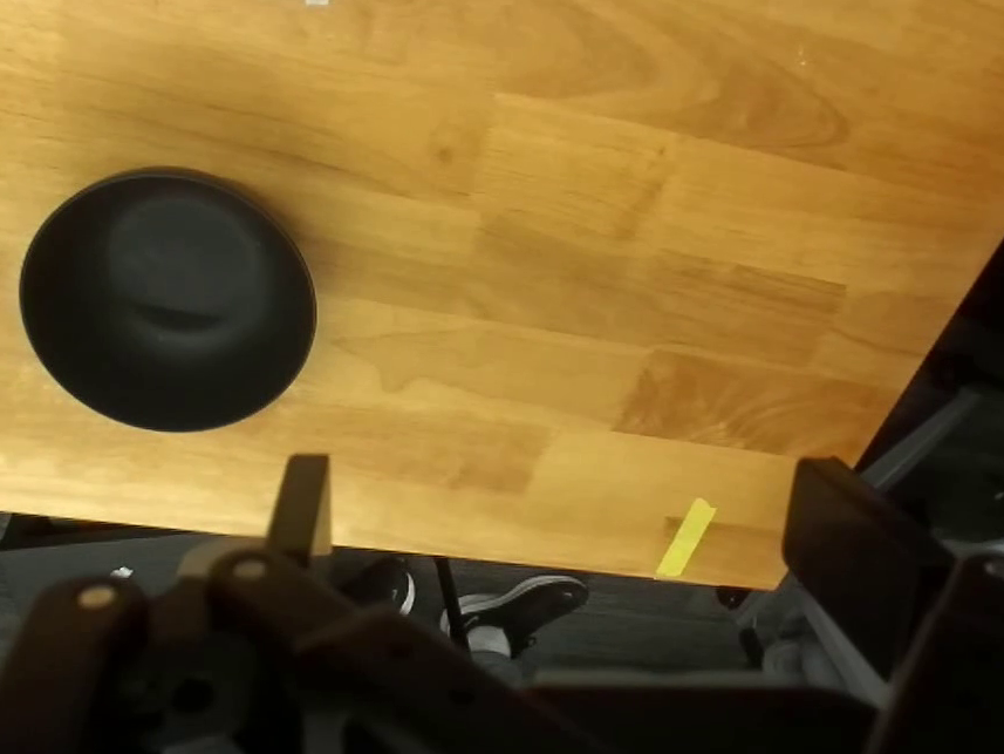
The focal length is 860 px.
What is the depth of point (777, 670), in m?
1.259
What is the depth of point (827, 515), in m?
0.146
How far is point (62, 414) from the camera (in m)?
0.615
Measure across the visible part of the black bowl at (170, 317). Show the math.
Physical size ~ 17.0 cm
Opposite edges: (66, 202), (268, 403)
Size in the image = sqrt((268 - 66)**2 + (403 - 202)**2) = 285 px
